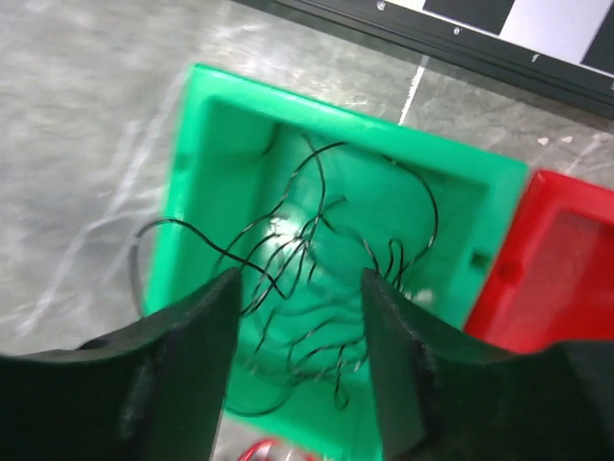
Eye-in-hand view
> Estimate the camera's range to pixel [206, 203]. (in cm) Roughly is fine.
16 cm
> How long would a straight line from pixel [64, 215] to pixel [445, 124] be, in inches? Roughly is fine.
10 in
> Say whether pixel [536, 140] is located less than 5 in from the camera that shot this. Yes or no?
no
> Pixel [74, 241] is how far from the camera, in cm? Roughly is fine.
25 cm
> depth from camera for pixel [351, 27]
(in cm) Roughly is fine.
17 cm
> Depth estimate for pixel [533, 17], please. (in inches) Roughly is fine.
6 in
